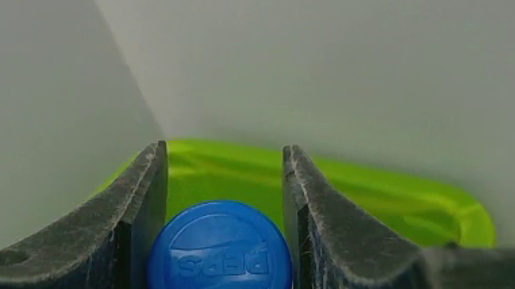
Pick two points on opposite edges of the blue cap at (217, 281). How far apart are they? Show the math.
True size: about 2.8 cm
Endpoints: (149, 281), (291, 281)
Size in the image = 291 - 149 = 142 px
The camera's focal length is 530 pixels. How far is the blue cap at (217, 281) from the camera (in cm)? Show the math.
Distance = focal length * true size / size in the image = 530 * 2.8 / 142 = 10.5 cm
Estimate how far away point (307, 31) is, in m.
0.347
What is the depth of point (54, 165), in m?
0.475
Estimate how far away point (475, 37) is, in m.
0.271
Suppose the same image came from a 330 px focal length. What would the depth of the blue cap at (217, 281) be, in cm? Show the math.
Distance = focal length * true size / size in the image = 330 * 2.8 / 142 = 6.5 cm
